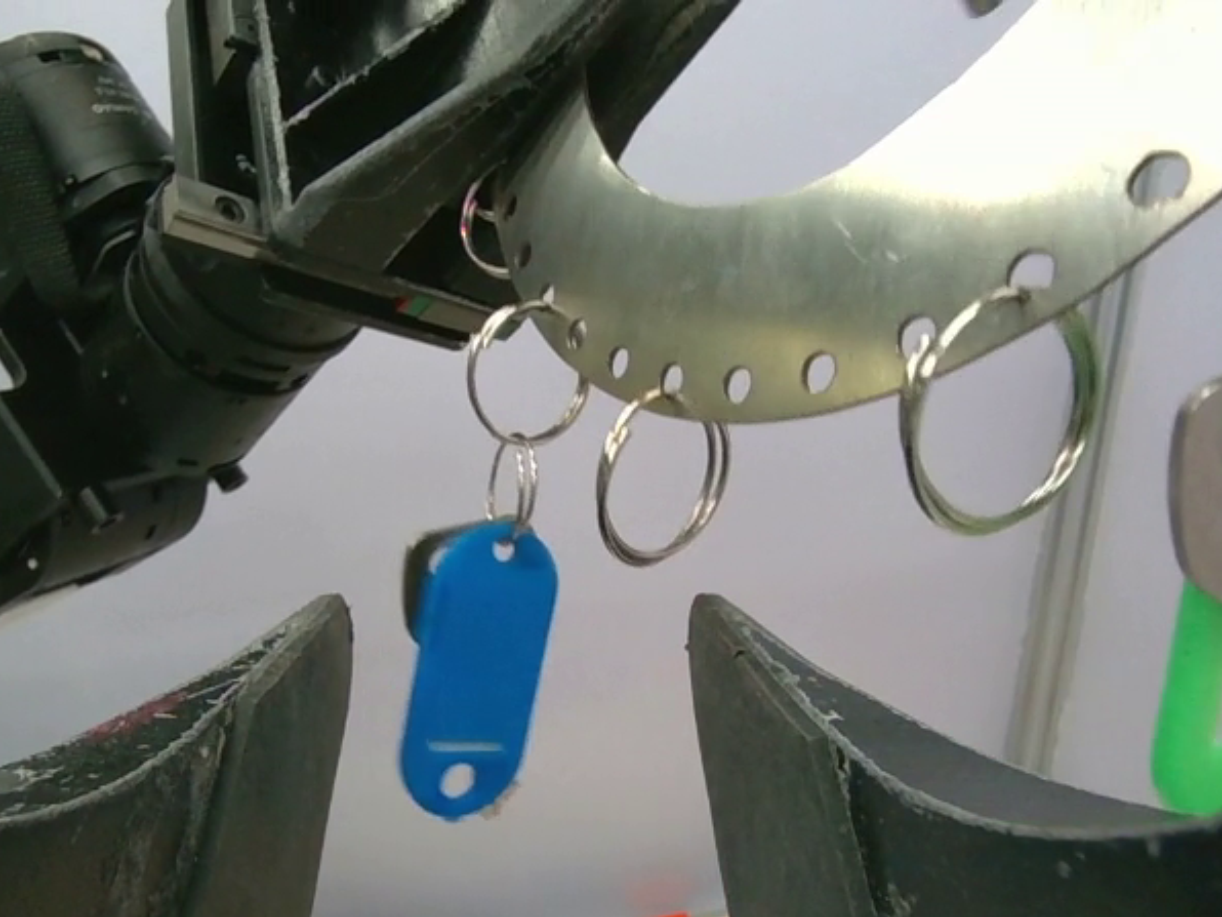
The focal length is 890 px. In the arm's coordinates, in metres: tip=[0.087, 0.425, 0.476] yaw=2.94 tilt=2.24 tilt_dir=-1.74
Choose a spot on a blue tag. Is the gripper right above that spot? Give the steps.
Blue tag: at (486, 620)
Going straight down, the gripper lands at: (520, 620)
Offset right in the picture ≈ -0.006 m
Offset up in the picture ≈ -0.007 m
Picture right, in the arm's axes = (cos(yaw), sin(yaw)) = (cos(2.94), sin(2.94)) = (-0.980, 0.200)
Picture up, in the arm's axes = (-sin(yaw), cos(yaw)) = (-0.200, -0.980)
Move = offset right × picture right + offset up × picture up = -0.006 × (-0.980, 0.200) + (-0.007) × (-0.200, -0.980) = (0.007, 0.006) m
Target = tip + move = (0.087, 0.425) + (0.007, 0.006) = (0.094, 0.431) m
Distance to move = √(0.007² + 0.006²) = 0.009 m
Lined up (within 0.02 m)? 0.009 < 0.02, so yes
